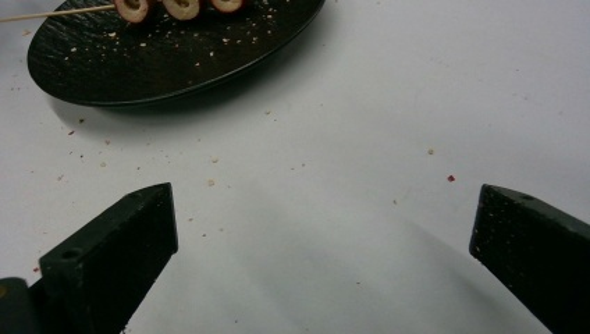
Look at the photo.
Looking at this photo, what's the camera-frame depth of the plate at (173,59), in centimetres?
19.2 centimetres

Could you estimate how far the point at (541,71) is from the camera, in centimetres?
15.5 centimetres

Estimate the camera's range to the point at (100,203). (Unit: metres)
0.146 metres

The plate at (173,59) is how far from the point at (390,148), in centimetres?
14.5 centimetres

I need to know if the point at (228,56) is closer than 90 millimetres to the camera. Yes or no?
No

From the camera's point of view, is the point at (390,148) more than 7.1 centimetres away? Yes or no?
Yes

